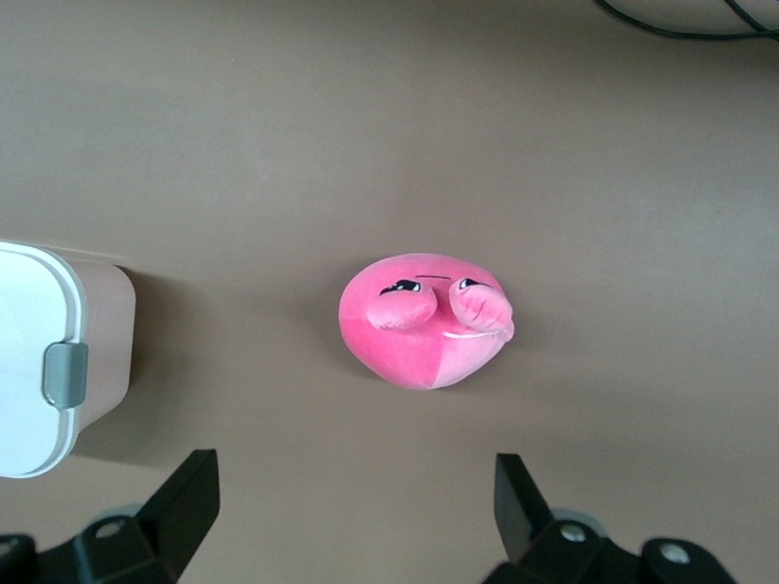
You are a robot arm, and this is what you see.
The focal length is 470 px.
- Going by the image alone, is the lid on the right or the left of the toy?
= left
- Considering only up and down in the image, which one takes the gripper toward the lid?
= up
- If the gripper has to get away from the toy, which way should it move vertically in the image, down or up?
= down
